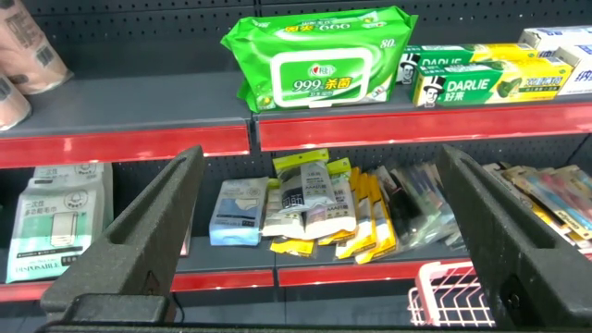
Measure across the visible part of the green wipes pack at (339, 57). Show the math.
True size: about 19.1 cm
Opposite edges: (239, 66), (401, 53)
Size in pixels = sqrt((401 - 239)^2 + (66 - 53)^2) = 163 px
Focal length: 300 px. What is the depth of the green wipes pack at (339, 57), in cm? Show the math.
Depth = focal length * true size / size in pixels = 300 * 19.1 / 163 = 35.2 cm
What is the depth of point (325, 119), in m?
0.401
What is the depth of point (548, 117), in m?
0.410
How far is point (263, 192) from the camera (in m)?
0.804
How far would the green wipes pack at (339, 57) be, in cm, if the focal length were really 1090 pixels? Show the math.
Depth = focal length * true size / size in pixels = 1090 * 19.1 / 163 = 127.7 cm
